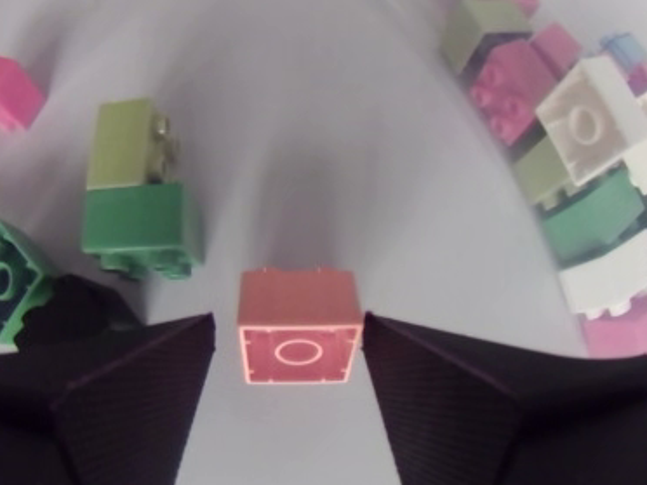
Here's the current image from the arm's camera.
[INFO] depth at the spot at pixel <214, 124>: 14.5 cm
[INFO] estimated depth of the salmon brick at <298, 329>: 10.6 cm
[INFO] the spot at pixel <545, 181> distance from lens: 13.4 cm
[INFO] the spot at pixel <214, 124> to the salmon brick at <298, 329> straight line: 8.8 cm
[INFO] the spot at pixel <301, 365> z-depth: 11.6 cm
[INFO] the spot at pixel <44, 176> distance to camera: 13.3 cm
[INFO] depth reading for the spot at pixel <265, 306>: 10.9 cm
